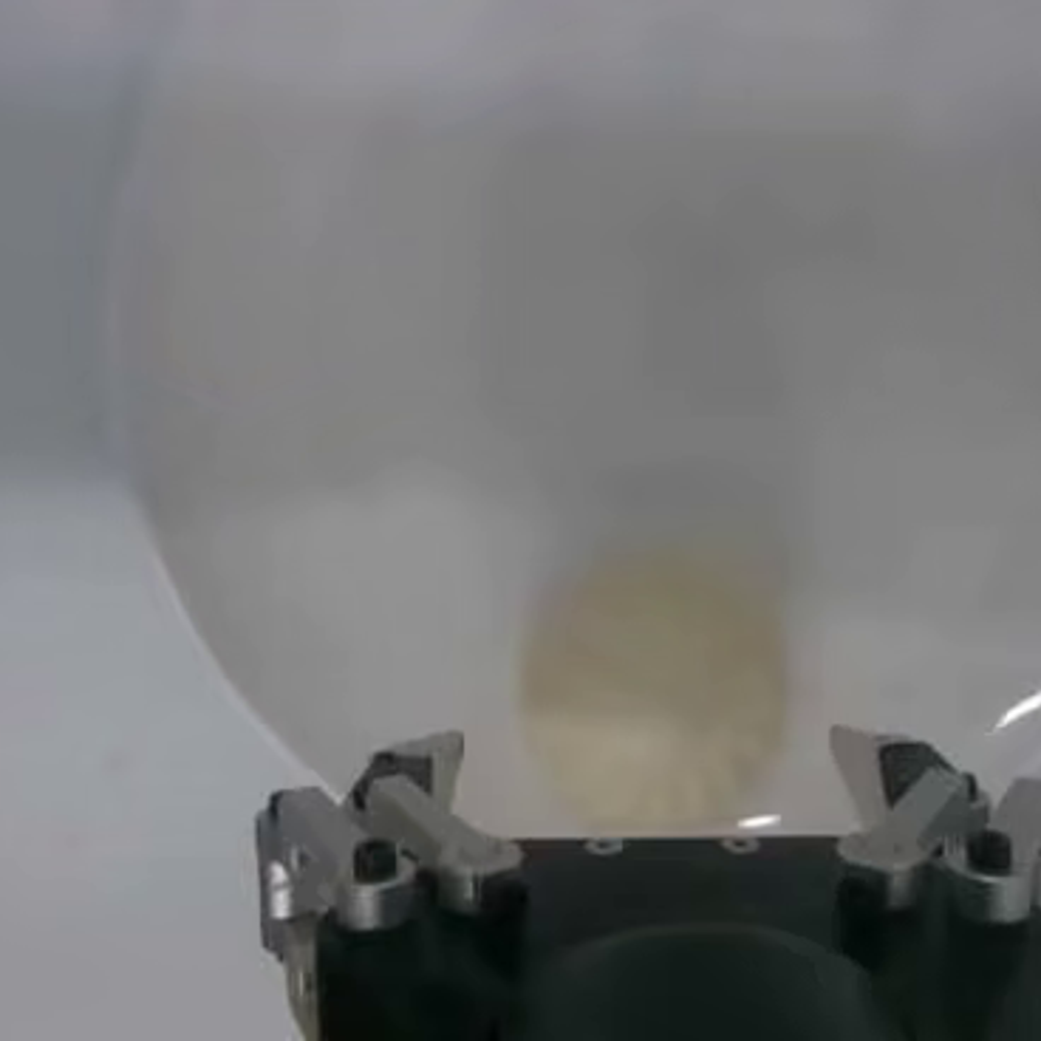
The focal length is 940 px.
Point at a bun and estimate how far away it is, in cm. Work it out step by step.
Pixel: (657, 677)
Edge pixels: (521, 685), (787, 685)
Size in pixels = 787 - 521 = 266 px
Physical size ≈ 8.0 cm
Distance = focal length * physical size / size in pixels = 940 * 8.0 / 266 = 28.3 cm
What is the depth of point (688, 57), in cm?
25.7
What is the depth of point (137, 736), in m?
0.262
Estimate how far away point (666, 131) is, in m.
0.259
